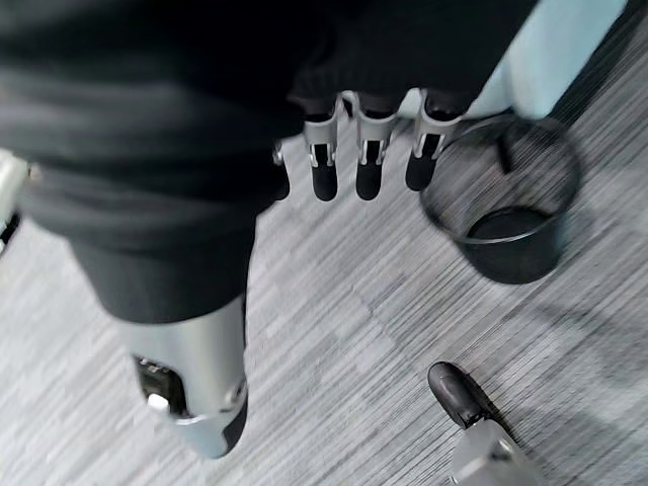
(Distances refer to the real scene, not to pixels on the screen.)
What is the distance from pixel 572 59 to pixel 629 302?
1.293ft

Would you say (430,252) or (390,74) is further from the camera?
(430,252)

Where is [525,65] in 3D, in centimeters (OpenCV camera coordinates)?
(33.0, -29.4, 49.3)

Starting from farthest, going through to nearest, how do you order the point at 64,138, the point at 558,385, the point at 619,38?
the point at 619,38 > the point at 558,385 > the point at 64,138

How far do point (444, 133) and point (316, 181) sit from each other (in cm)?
8.1

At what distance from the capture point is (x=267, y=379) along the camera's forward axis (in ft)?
2.71

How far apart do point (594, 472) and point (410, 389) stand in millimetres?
288

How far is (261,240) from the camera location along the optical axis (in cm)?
107.1

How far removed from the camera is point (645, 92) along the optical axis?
610 millimetres

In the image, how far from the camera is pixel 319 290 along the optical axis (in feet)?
2.78

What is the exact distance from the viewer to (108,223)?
50 mm

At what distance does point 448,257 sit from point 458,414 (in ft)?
1.02

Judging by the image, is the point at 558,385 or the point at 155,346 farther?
the point at 558,385

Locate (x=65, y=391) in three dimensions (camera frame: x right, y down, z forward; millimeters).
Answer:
(-1103, 606, 1418)

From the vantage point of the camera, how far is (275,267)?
97.7cm

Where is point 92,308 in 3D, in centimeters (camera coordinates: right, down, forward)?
(-108.9, 25.9, 158.3)

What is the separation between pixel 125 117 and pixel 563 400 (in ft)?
2.26

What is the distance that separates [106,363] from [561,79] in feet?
5.39

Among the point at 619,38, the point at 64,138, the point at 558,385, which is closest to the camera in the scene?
the point at 64,138

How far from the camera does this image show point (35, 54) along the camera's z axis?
3.7 centimetres

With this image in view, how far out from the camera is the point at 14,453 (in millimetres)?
1477

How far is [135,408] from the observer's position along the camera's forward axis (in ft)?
3.55
